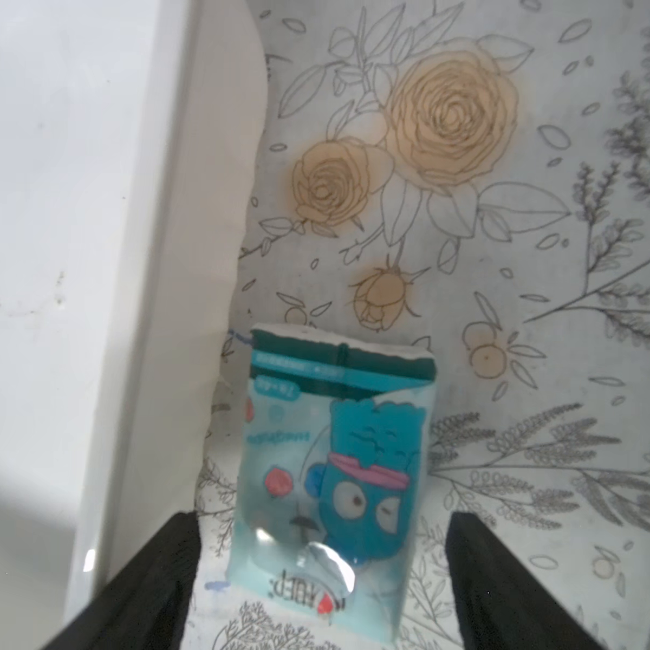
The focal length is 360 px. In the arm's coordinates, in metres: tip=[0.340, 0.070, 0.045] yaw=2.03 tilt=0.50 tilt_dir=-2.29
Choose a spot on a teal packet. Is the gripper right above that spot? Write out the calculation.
Teal packet: at (330, 451)
Spot straight below the gripper: (326, 528)
Error right in the picture ≈ 0.001 m
Error up in the picture ≈ 0.020 m
Picture right, in the arm's axes = (cos(yaw), sin(yaw)) = (cos(2.03), sin(2.03)) = (-0.443, 0.896)
Picture up, in the arm's axes = (-sin(yaw), cos(yaw)) = (-0.896, -0.443)
Move = error right × picture right + error up × picture up = 0.001 × (-0.443, 0.896) + 0.020 × (-0.896, -0.443) = (-0.018, -0.008) m
New position = tip + move = (0.340, 0.070) + (-0.018, -0.008) = (0.322, 0.062) m
Length of the move = √((-0.018)² + (-0.008)²) = 0.01970 m
Lined up (within 0.02 m)? 0.01970 < 0.02, so yes
